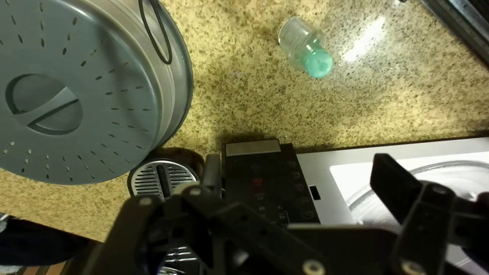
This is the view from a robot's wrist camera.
> I need the width of the green cap near <319, 64>. (in cm)
2.5cm
> How far does the control panel near <263, 175> lie from the point of view of this shot? (in cm)
32.6cm
> i need the depth for the green cap near <319, 64>
(in cm)
23.2cm
